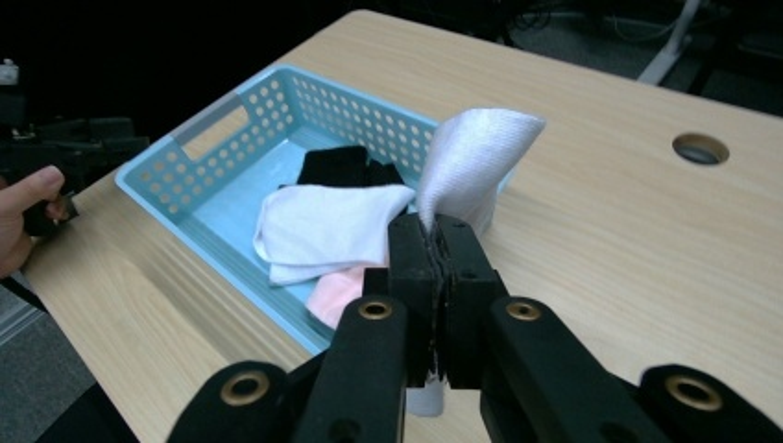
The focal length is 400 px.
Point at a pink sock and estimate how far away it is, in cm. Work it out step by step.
Pixel: (335, 294)
Endpoints: (317, 317), (355, 265)
Apparent span = √((355 − 317)² + (317 − 265)²) = 64 px
Physical span ≈ 5.3 cm
Distance = focal length × physical span / apparent span = 400 × 5.3 / 64 = 33.1 cm
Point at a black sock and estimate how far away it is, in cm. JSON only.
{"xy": [346, 167], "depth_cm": 42.3}
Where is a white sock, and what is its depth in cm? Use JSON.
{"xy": [318, 229], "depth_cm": 36.1}
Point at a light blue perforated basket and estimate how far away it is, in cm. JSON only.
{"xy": [209, 120], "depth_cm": 40.5}
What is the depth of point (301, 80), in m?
0.435
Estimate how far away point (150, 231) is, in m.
0.425
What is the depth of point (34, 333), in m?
1.110
